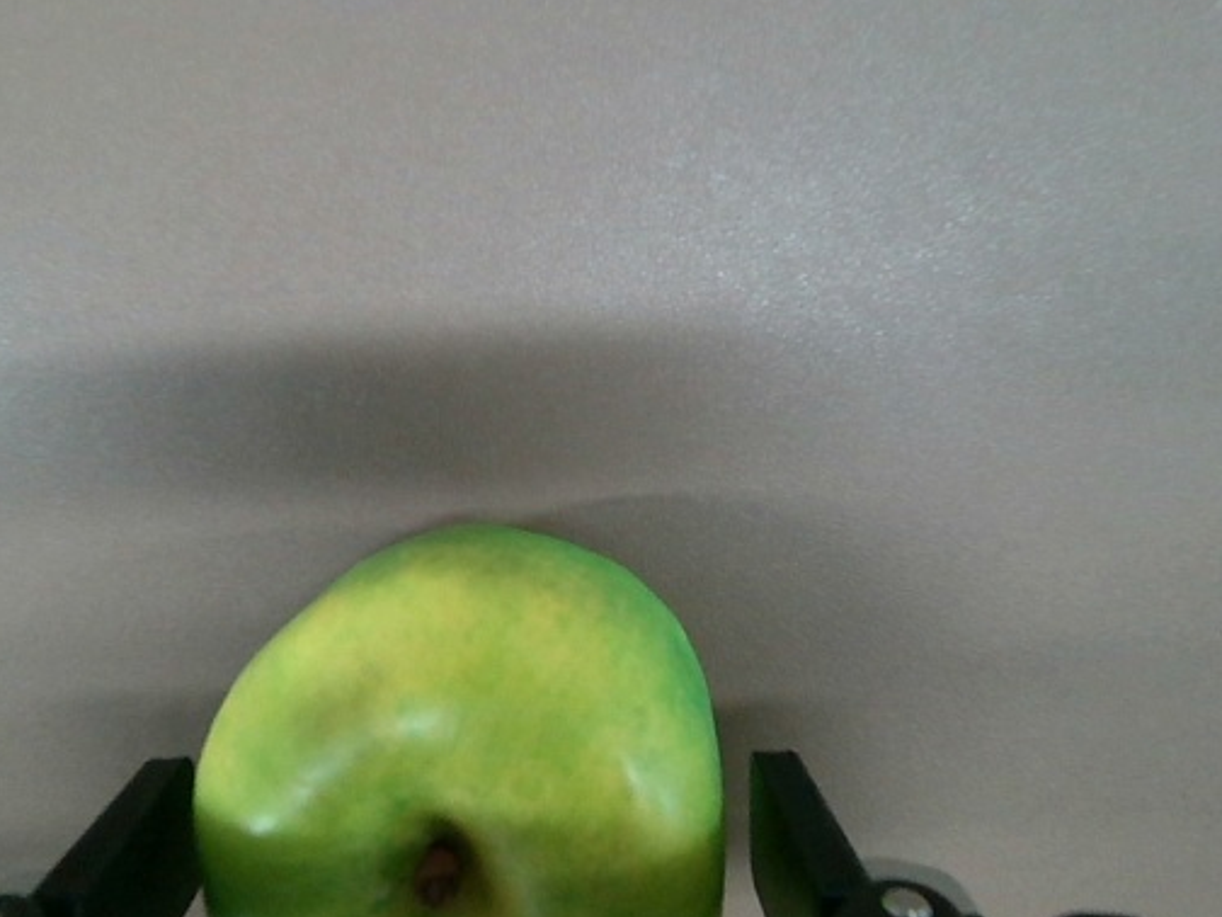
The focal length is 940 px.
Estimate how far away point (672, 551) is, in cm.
17.3
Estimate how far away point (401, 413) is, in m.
0.174
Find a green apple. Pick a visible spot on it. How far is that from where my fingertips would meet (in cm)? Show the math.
Where the fingertips would meet: pixel (474, 772), depth ≈ 16.4 cm
Green apple: pixel (459, 777), depth ≈ 12.0 cm
Forward = object depth - fingertip depth = 12.0 - 16.4 = -4.4 cm
Right of the fingertips ≈ 0.1 cm
Down from the fingertips ≈ -1.5 cm
Distance = √(forward² + right² + down²) = √((-4.4)² + 0.1² + (-1.5)²) = 4.6 cm
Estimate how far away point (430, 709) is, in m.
0.121
